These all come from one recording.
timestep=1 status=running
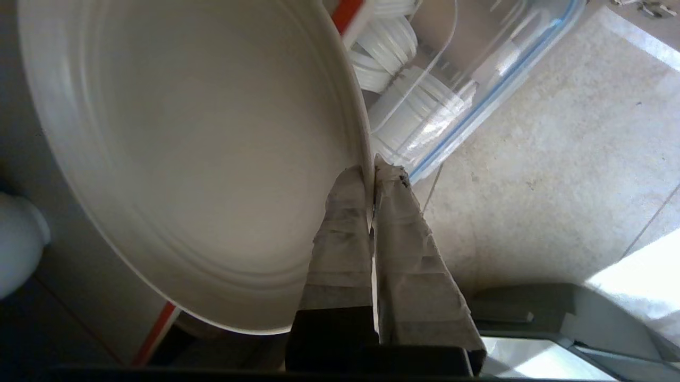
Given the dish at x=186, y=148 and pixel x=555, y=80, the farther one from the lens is pixel x=555, y=80.
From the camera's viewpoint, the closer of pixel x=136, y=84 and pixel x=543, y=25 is pixel x=136, y=84.
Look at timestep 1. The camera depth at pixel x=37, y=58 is 161 mm.
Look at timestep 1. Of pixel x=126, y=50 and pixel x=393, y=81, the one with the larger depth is pixel x=393, y=81.
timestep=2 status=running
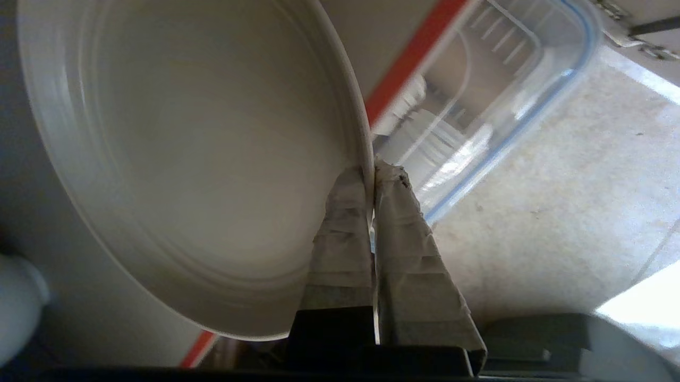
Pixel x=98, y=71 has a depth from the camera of 175 mm.
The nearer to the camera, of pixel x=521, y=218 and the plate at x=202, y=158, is the plate at x=202, y=158.
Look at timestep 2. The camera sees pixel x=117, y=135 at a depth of 187 mm.
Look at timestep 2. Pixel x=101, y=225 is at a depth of 188 mm.
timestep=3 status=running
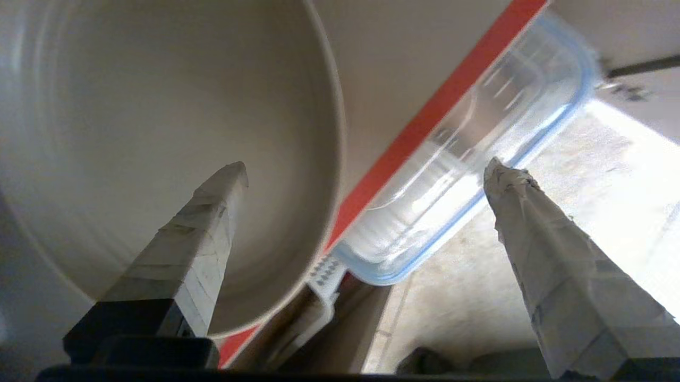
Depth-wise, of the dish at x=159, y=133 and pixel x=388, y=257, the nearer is the dish at x=159, y=133.
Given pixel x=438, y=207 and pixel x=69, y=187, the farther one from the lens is pixel x=438, y=207.
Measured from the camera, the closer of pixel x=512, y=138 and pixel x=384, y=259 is pixel x=512, y=138.
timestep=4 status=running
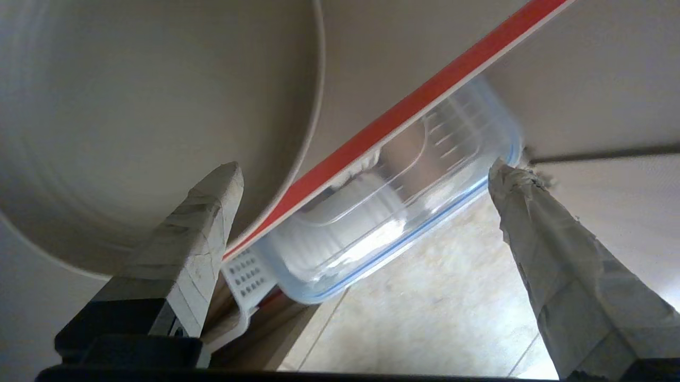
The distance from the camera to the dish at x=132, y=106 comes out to 185 mm.
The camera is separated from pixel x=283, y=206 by 176 mm.
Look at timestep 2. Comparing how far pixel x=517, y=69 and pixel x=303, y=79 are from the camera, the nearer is pixel x=303, y=79.
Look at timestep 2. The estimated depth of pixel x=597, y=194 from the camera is 546 mm.
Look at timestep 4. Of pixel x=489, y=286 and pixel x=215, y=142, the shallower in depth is pixel x=215, y=142.
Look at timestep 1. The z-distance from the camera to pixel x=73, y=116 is 177 mm.
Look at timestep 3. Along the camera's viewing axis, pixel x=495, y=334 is 661 mm out.
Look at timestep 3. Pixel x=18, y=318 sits 263 mm from the camera.
